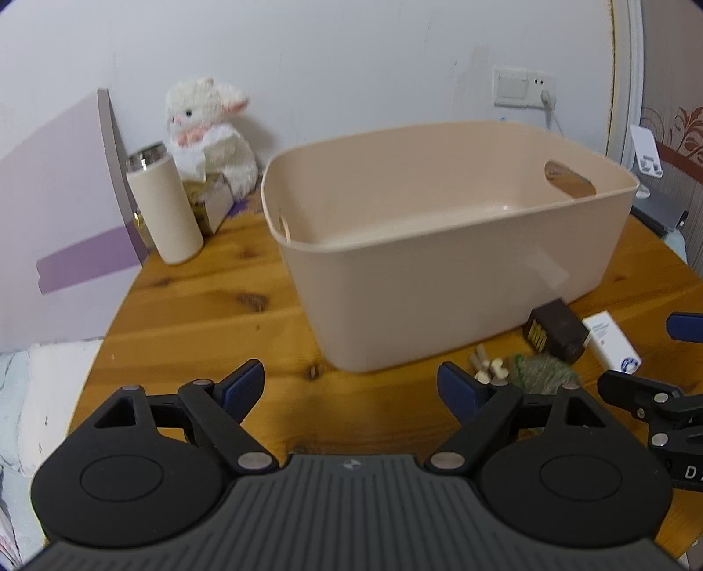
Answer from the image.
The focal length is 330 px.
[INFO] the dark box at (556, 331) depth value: 0.195 m.
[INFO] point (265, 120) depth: 0.549 m.
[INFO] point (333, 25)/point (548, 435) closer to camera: Point (548, 435).
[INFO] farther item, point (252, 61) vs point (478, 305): Point (252, 61).
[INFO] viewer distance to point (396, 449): 0.183 m.
